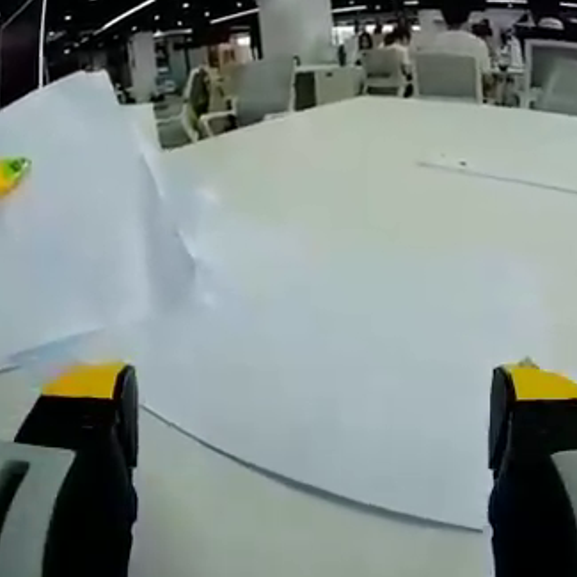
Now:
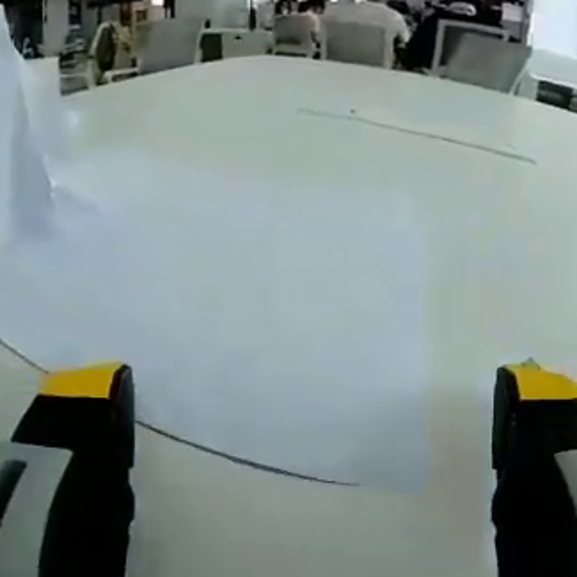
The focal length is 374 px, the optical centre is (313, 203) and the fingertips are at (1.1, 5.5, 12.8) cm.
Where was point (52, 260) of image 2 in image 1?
[199, 336]
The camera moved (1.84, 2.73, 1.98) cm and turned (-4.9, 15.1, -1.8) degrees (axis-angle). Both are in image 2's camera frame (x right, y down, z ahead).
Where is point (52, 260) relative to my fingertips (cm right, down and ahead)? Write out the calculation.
In image 1: (199, 336)
Lens distortion: significant, but it mostly cancels in the depth
Corrected for the turn = (199, 336) rotated by (4.9, -15.1, 1.8) degrees = (80, 310)
Disparity in y = 310 - 260 = 50 px
Pixels from centre = 310 - 203 = 107 px
Depth = (focal length * move down - pixels from centre * move ahead) / disparity = (374 * 2.73 - 107 * 1.98) / 50 = (1021.02 - 211.86) / 50 = 809.16 / 50 = 16.2 cm
Right of the camera: about -13.9 cm
Down from the camera: about 3.0 cm
Offset = (right, down, depth) - fingertips = (-13.9, 3.0, 16.2) - (1.1, 5.5, 12.8) = (-15.0, -2.5, 3.4) cm
Is that point where the fingertips would close? no
